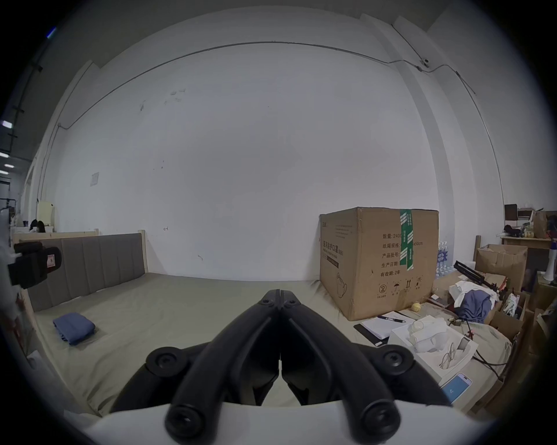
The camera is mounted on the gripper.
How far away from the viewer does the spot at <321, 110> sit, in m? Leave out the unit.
1.216
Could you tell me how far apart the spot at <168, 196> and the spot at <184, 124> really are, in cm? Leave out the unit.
69.8
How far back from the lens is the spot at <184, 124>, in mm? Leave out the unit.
1206
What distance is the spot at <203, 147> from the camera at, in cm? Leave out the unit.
120.5
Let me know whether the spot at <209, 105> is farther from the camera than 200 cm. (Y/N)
N.
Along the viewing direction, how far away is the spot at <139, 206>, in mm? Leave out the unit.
1188
